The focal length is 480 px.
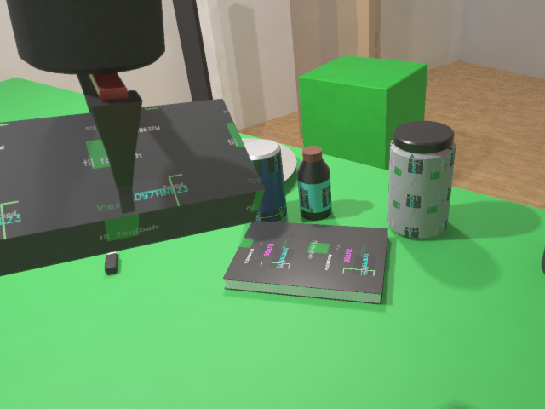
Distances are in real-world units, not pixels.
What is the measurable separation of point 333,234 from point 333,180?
0.195 m

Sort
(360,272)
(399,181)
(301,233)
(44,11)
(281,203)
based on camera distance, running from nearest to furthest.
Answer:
(44,11) < (360,272) < (399,181) < (301,233) < (281,203)

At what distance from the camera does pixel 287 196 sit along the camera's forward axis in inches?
32.85

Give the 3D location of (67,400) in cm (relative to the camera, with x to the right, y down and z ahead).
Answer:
(-21.9, 20.9, 51.6)

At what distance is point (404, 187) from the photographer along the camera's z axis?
0.655 m

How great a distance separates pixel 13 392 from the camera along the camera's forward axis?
1.746 ft

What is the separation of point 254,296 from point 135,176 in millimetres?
349

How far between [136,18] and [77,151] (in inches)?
4.04

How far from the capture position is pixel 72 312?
0.635 meters

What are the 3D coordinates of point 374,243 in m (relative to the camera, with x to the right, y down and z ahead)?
(0.141, 0.054, 0.666)

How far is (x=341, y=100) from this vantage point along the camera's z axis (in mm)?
1815

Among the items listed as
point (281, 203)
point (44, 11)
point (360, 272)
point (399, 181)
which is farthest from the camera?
point (281, 203)

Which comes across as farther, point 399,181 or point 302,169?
point 302,169

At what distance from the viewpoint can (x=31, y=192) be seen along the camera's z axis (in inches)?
11.32

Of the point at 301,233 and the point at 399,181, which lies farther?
the point at 301,233

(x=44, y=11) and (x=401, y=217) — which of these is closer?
(x=44, y=11)

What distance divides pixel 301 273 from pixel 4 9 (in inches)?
96.43

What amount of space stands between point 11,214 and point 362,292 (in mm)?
418

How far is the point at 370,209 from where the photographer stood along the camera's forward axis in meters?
0.773

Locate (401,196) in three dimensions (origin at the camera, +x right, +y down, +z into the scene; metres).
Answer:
(0.178, -0.011, 0.666)

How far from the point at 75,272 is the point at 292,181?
0.395 m

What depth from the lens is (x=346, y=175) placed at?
2.872ft

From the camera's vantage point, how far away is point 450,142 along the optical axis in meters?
0.624
